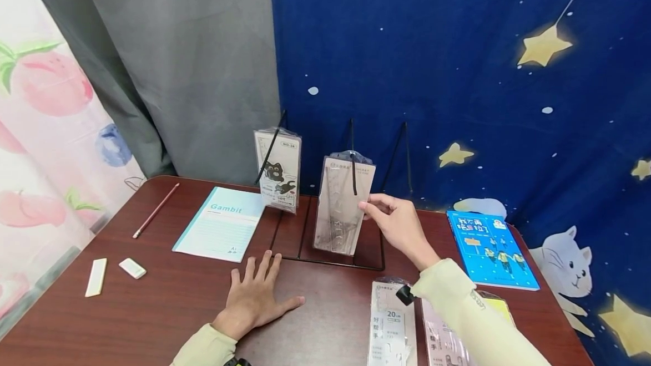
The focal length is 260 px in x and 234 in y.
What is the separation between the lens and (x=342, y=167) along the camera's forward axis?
430mm

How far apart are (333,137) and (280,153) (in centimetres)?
12.4

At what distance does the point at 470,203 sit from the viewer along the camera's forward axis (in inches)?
27.35

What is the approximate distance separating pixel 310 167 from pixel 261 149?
0.479ft

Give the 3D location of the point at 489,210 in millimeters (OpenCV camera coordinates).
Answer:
(449, 83, 706)

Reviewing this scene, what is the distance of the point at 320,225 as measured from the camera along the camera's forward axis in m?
0.502

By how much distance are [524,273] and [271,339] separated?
0.563m

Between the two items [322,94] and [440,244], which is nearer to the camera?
[322,94]

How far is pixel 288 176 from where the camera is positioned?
1.695 feet

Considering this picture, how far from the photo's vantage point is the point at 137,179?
2.137 feet

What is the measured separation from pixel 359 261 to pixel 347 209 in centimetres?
17.9

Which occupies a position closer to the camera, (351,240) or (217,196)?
(351,240)

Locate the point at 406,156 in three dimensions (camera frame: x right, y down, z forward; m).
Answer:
(0.179, -0.065, 0.581)

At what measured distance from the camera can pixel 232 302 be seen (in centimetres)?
41.3

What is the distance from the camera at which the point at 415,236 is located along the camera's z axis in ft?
1.308

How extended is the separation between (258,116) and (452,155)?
427 millimetres

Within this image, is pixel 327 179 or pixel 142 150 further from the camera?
pixel 142 150

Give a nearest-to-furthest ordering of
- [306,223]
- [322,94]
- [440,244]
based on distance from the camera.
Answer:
[322,94], [306,223], [440,244]

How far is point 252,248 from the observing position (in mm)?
563

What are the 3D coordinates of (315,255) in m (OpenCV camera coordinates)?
(-0.022, 0.178, 0.573)

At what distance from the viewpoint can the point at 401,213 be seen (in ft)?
1.364

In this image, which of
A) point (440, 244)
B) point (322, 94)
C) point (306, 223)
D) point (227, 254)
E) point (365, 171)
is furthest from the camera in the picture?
point (440, 244)

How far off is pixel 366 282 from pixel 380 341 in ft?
0.385
